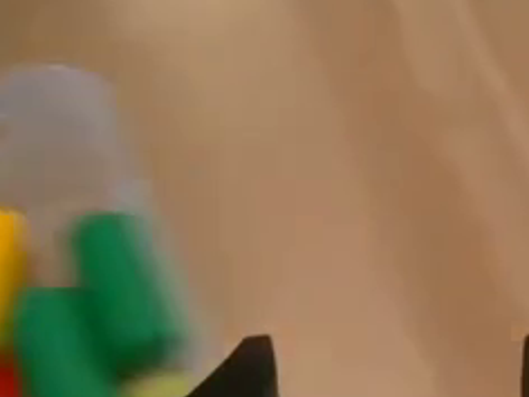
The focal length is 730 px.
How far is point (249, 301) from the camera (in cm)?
32.1
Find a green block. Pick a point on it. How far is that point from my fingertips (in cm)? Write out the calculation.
Where the fingertips would meet: at (399, 382), depth ≈ 10.9 cm
Green block: at (70, 391), depth ≈ 26.4 cm
Forward = object depth - fingertip depth = 26.4 - 10.9 = 15.5 cm
Right of the fingertips ≈ -10.4 cm
Down from the fingertips ≈ 3.0 cm
Straight-line distance = √(forward² + right² + down²) = √(15.5² + (-10.4)² + 3.0²) = 18.9 cm
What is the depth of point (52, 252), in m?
0.323
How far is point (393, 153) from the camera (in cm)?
36.0
